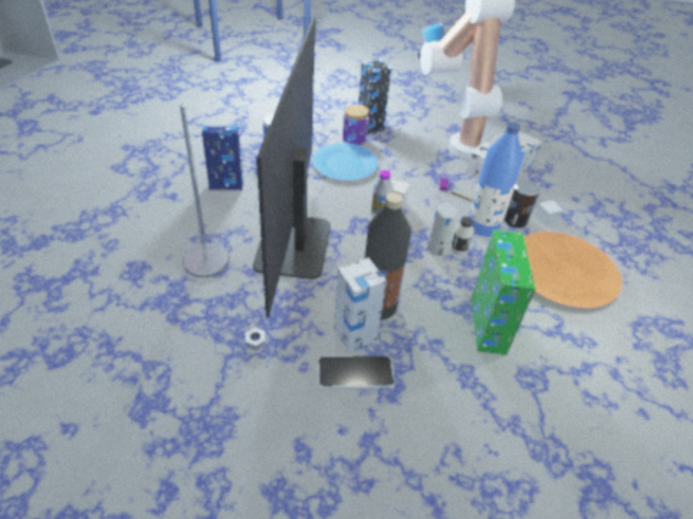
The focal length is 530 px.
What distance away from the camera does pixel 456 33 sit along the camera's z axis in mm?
1512

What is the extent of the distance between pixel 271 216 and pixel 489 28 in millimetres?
935

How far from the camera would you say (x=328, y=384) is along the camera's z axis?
3.466ft

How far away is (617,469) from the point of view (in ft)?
3.23

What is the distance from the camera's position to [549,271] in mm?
1330

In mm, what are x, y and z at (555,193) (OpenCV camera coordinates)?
(616, -196, 1572)

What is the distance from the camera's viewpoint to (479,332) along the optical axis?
3.738ft

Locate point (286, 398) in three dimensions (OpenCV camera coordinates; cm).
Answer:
(-11.5, 26.8, 103.7)

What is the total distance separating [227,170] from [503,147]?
2.372 ft

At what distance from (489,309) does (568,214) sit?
0.59 metres

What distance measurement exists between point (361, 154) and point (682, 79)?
1515 mm

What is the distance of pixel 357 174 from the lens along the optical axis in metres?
1.56

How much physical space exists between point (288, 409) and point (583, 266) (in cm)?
81.9

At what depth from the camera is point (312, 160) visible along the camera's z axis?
5.230 feet

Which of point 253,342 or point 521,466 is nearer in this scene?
point 521,466

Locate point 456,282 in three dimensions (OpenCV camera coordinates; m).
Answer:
(0.264, 0.054, 1.287)

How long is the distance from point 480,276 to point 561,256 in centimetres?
32.2

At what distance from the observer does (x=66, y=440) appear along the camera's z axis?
37.38 inches

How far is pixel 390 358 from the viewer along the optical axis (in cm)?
110.9
